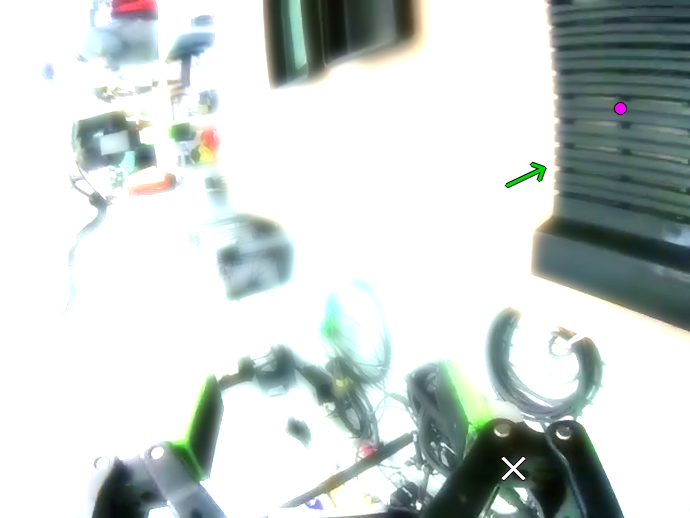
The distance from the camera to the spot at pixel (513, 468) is 3.4 inches.
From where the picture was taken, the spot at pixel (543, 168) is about 10.0 inches away.
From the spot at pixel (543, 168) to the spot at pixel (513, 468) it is 9.1 inches.
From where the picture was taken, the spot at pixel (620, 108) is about 6.8 inches away.
